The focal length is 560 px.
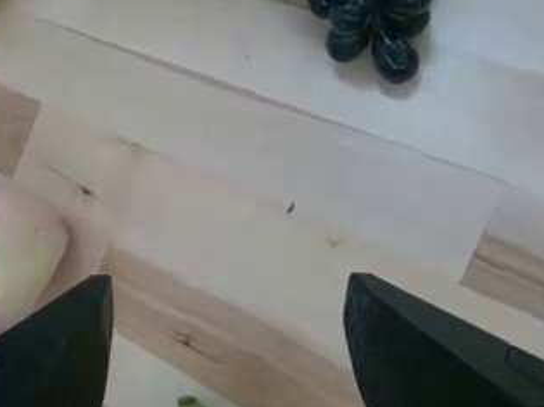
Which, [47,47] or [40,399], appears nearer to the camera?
[40,399]

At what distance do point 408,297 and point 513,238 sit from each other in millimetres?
155

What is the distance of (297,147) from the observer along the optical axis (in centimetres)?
25.9

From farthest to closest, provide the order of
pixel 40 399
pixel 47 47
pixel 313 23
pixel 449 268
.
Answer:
pixel 47 47, pixel 313 23, pixel 449 268, pixel 40 399

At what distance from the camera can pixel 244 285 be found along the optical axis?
25.8cm

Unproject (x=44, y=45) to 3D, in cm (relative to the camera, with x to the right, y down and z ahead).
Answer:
(-12.9, -9.0, 30.1)

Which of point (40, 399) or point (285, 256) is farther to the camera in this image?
point (285, 256)

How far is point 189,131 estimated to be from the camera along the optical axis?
27.3 centimetres

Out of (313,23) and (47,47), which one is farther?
(47,47)

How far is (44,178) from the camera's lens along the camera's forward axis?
292 millimetres

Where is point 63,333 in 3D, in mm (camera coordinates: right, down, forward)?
(-29, 18, 75)

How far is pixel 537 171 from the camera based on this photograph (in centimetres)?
23.5

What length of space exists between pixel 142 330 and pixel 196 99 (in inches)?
4.58

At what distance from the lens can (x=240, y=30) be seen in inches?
10.70

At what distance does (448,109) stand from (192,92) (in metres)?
0.116

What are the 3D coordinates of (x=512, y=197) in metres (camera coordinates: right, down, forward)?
(0.092, -0.002, 0.236)

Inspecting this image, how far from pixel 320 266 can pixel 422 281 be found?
41 mm

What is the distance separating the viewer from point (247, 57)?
0.269m

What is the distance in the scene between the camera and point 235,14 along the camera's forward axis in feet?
0.896

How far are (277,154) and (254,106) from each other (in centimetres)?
2.6

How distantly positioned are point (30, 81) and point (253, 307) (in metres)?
0.178

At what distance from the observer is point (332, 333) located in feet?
0.810

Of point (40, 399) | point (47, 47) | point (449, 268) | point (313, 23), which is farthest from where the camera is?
point (47, 47)
